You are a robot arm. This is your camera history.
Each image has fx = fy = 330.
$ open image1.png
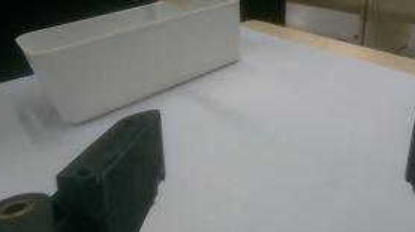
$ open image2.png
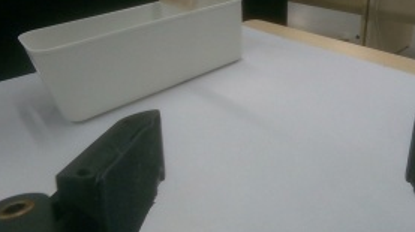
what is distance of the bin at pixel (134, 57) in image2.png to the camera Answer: Around 0.388 meters.
